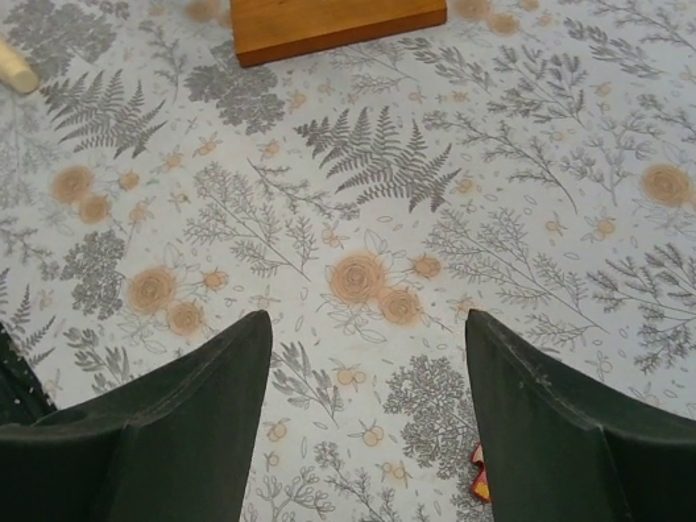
* **the point at (x=5, y=363) distance from lens:** 432 millimetres
* **the point at (x=307, y=422) z-depth:** 375 millimetres
* **the point at (x=550, y=276) camera distance:** 393 millimetres
* **the point at (x=293, y=394) distance from viewpoint:** 385 millimetres
* **lens-to-point at (x=422, y=475) distance:** 350 millimetres
* **viewer distance to the point at (x=435, y=422):** 363 millimetres
